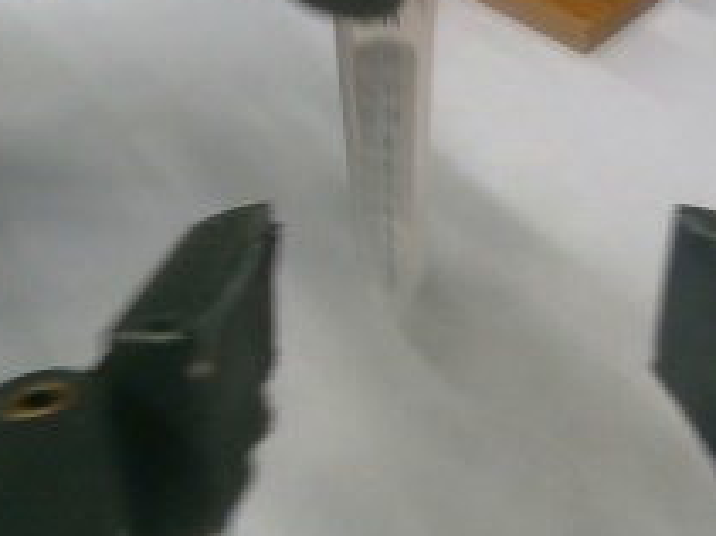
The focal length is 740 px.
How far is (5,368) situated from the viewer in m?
0.252

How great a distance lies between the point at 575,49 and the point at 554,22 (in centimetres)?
1.6

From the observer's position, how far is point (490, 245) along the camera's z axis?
0.265 meters

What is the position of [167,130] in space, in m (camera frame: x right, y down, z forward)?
(-0.081, -0.059, 0.319)

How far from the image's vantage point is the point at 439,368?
0.237m

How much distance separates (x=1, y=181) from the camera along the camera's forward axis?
0.307m

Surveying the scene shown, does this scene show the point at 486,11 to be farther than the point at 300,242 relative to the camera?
Yes

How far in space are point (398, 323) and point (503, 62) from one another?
0.481 feet

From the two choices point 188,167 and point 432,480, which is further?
point 188,167

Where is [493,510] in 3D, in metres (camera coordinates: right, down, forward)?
(0.038, 0.068, 0.209)

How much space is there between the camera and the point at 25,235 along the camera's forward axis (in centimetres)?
28.8

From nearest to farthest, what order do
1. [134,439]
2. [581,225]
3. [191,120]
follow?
[134,439], [581,225], [191,120]

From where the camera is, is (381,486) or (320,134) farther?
(320,134)

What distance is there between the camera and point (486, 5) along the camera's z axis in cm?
35.4

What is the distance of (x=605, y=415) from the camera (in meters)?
0.222

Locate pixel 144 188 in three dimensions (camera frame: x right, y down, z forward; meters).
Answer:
(-0.085, -0.032, 0.299)

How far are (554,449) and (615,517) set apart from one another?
2.4 centimetres

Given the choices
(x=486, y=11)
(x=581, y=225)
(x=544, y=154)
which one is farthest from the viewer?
(x=486, y=11)

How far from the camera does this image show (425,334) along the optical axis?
24.5 cm

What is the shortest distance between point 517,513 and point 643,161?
0.151 meters

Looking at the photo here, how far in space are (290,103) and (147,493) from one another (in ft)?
0.875

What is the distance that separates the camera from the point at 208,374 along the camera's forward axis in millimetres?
71

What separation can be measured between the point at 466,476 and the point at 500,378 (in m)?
0.034
